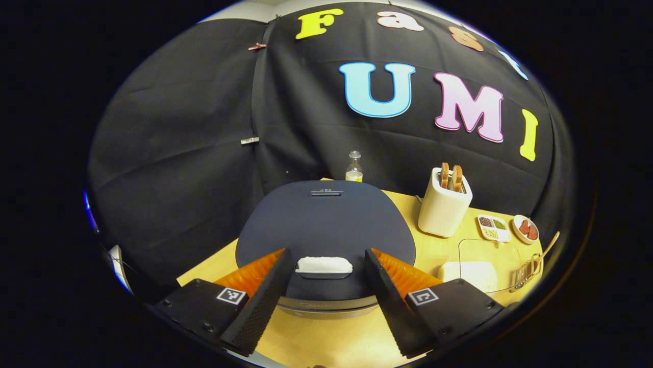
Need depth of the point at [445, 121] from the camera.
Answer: about 48.4 centimetres
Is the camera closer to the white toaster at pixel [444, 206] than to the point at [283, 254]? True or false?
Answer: false
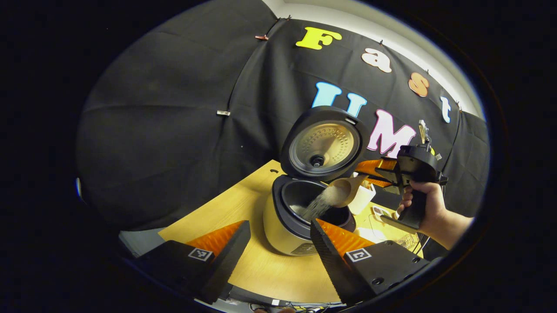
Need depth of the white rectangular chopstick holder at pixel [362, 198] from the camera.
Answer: about 52.8 centimetres
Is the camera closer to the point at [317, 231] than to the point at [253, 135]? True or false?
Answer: true
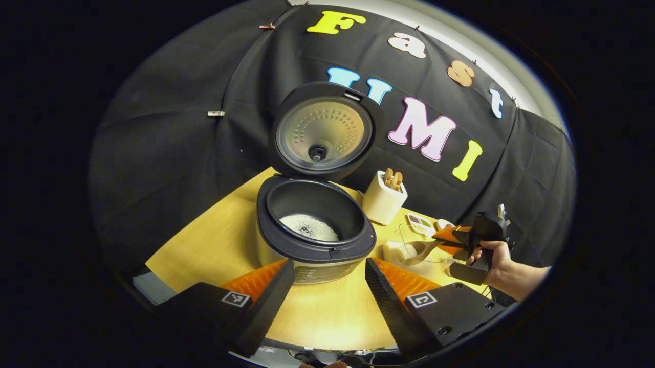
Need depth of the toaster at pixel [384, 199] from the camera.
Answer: about 56.2 centimetres
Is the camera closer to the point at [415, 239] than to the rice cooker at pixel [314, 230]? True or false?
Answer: false
